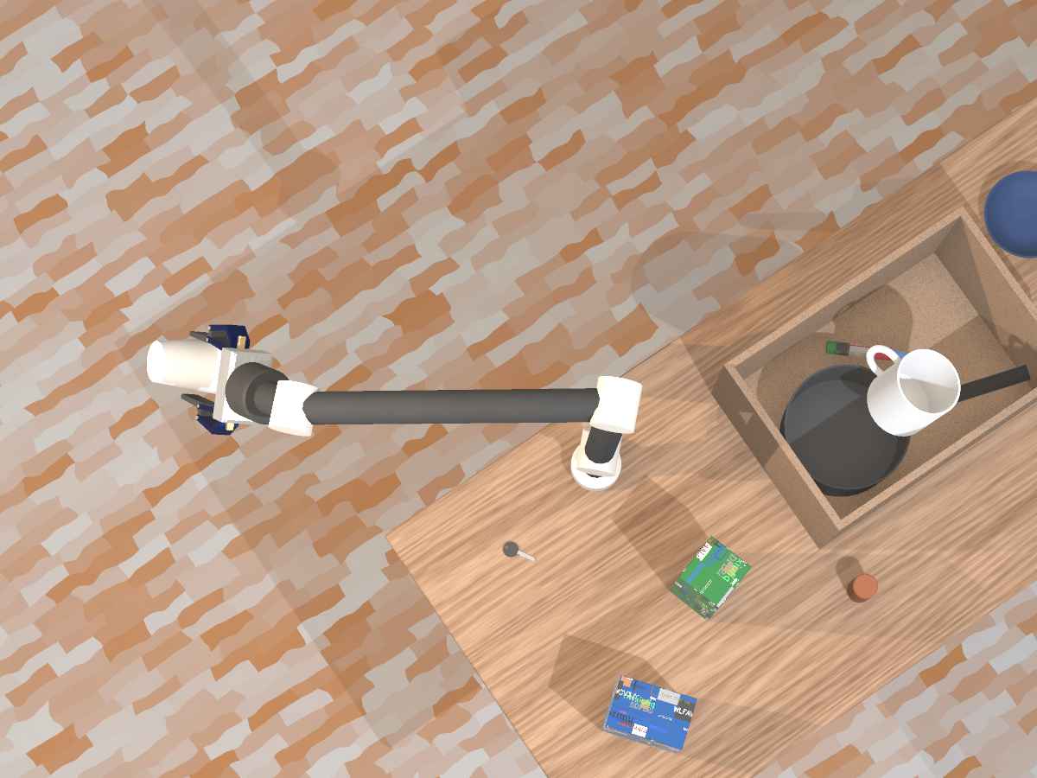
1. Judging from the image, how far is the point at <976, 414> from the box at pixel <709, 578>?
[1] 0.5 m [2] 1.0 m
1
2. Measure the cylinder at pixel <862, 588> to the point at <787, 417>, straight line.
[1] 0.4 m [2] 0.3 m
2
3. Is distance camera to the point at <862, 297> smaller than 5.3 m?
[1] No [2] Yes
2
